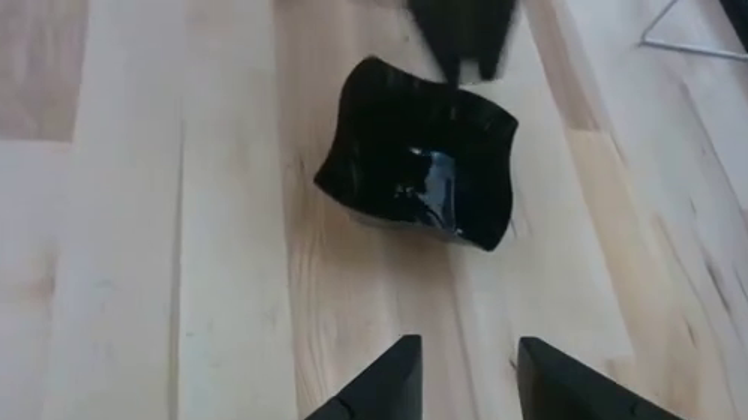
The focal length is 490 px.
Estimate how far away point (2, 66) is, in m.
0.213
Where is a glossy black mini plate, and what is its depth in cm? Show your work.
Location: (415, 170)
Endpoints: (338, 128), (510, 181)
Size in pixels = sqrt((510 - 338)**2 + (181 - 128)**2) = 180 px
Actual size ~ 8.2 cm
Depth = focal length * actual size / size in pixels = 490 * 8.2 / 180 = 22.3 cm
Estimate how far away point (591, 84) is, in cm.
34.1
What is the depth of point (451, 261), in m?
0.248
